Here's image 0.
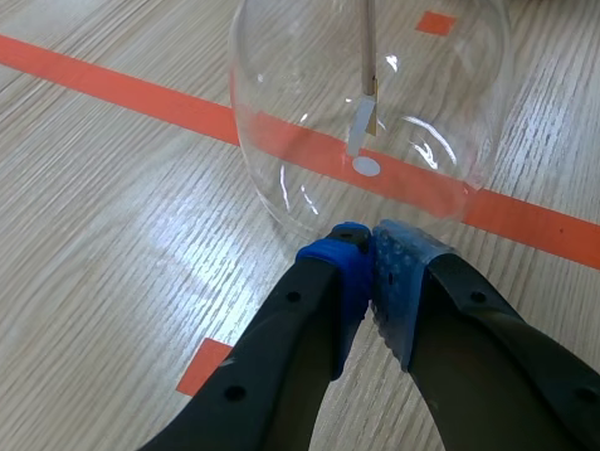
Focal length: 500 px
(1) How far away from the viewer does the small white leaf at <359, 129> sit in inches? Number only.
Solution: 8.5
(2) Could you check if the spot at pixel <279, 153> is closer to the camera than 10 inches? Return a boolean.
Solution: true
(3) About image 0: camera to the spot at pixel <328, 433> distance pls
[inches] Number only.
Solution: 6.1
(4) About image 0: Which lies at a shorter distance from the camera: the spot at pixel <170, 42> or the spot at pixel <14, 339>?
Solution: spot at pixel <14, 339>
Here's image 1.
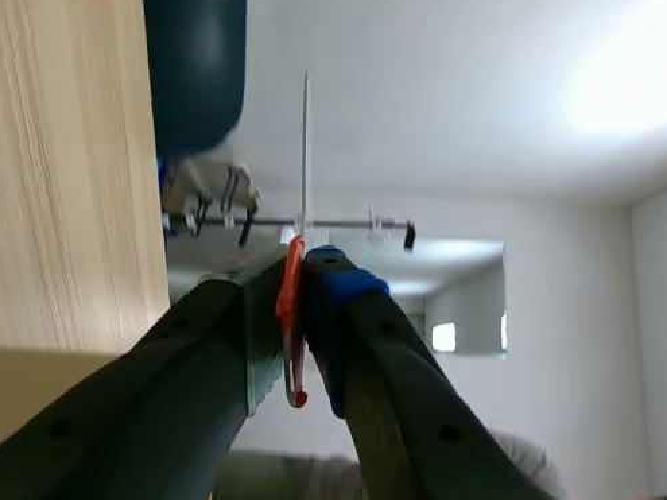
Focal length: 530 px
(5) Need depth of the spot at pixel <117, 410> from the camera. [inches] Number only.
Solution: 2.6
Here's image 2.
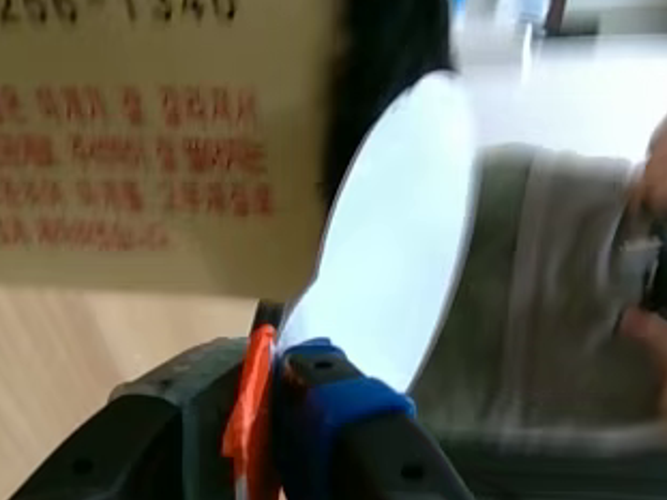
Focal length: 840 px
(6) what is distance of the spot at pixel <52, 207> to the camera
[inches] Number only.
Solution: 6.2
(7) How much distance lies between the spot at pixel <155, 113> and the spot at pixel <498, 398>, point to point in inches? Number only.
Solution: 37.4
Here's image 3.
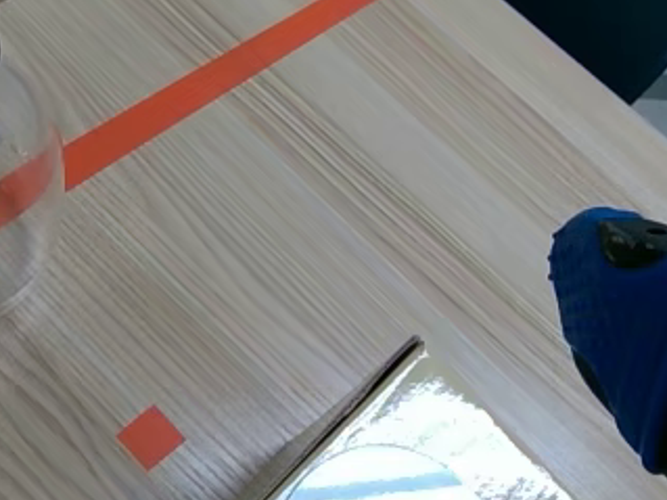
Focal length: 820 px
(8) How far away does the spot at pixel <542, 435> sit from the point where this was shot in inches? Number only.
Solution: 15.1
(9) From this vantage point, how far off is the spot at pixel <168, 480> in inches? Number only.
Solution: 12.3
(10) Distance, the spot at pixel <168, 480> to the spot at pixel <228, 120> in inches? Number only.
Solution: 7.2
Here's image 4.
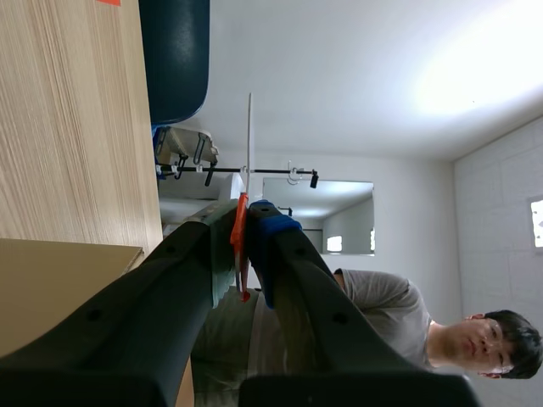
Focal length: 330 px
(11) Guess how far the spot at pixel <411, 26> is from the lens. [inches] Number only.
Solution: 47.5
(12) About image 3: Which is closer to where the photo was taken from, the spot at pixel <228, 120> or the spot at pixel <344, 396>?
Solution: spot at pixel <344, 396>
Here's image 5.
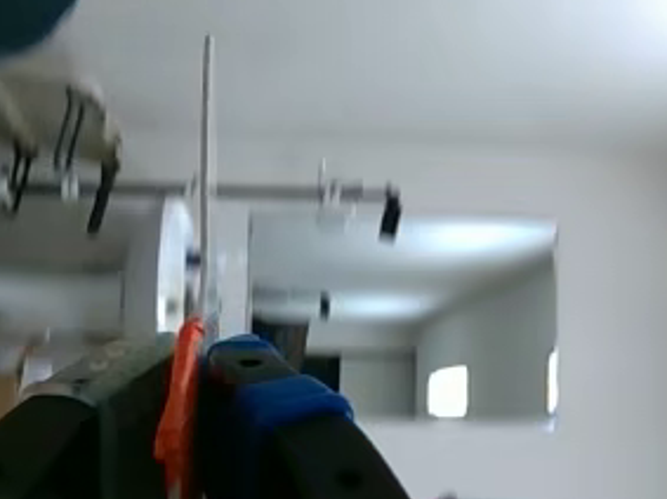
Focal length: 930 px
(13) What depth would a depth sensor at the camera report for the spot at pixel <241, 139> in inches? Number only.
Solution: 100.0
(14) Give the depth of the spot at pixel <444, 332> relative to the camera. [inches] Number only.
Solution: 116.3
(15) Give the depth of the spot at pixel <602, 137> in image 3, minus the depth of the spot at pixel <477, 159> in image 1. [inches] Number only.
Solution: -62.8
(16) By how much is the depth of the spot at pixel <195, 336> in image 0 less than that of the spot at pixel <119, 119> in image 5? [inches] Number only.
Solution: 87.7
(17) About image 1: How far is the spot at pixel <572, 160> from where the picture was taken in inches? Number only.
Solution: 81.5
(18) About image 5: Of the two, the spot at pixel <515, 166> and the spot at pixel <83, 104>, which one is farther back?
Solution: spot at pixel <515, 166>
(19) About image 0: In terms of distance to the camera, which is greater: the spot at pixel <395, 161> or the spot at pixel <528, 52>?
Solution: spot at pixel <528, 52>
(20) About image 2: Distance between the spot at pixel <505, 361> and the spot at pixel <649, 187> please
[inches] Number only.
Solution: 10.6
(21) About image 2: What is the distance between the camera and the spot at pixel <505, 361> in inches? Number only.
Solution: 40.5
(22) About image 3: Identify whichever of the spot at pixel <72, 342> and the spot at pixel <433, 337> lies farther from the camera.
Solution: spot at pixel <433, 337>
